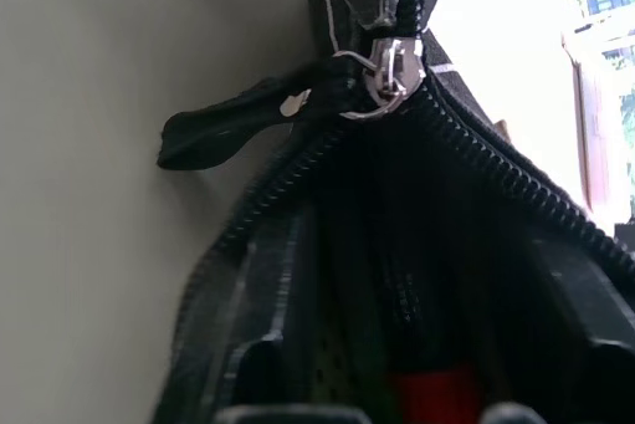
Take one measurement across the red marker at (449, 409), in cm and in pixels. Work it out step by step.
True size ~ 1.2 cm
Edges: (404, 416), (482, 405)
Size in pixels = sqrt((482 - 404)**2 + (416 - 405)**2) = 79 px
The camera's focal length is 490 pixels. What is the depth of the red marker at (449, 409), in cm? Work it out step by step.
Depth = focal length * true size / size in pixels = 490 * 1.2 / 79 = 7.4 cm
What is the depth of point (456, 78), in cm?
8.4
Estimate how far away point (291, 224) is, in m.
0.072
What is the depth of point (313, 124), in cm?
7.7
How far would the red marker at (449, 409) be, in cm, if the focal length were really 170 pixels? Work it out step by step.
Depth = focal length * true size / size in pixels = 170 * 1.2 / 79 = 2.6 cm
